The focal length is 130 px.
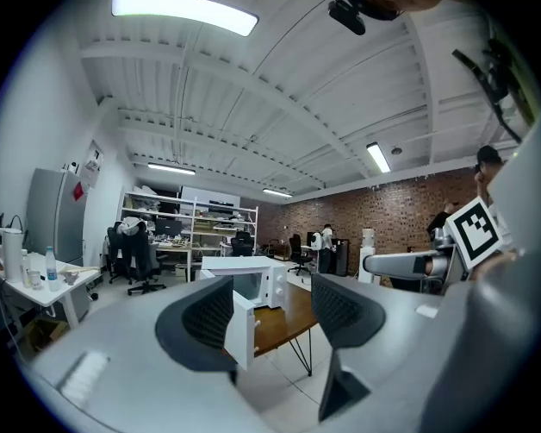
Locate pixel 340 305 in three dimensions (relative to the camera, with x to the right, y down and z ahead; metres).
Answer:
(0.037, 0.048, 0.056)

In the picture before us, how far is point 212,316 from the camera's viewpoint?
0.06 m

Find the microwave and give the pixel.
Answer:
(252,281)

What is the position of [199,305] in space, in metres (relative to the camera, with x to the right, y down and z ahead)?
(-0.035, 0.043, 0.051)

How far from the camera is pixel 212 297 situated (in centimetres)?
6.1

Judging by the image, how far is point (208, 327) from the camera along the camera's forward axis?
0.177 ft

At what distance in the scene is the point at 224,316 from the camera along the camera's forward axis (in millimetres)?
69

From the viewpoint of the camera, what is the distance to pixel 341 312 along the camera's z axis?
0.180 feet

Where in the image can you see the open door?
(242, 326)

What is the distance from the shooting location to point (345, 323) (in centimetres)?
5.0

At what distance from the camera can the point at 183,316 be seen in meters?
0.04

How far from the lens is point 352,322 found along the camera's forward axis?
0.151 ft
